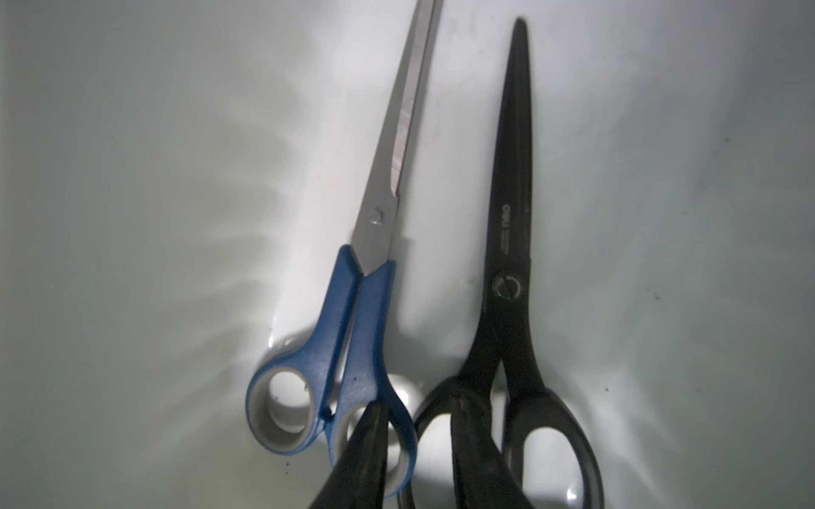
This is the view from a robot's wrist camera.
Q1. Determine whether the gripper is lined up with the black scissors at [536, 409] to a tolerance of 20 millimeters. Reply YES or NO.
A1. NO

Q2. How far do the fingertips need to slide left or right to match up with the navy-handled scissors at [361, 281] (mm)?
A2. Left by 19 millimeters

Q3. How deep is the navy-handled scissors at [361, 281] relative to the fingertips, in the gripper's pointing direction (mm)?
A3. ~22 millimeters

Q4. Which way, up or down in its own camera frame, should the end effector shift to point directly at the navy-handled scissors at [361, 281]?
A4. Up

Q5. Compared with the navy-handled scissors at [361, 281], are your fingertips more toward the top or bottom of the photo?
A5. Bottom

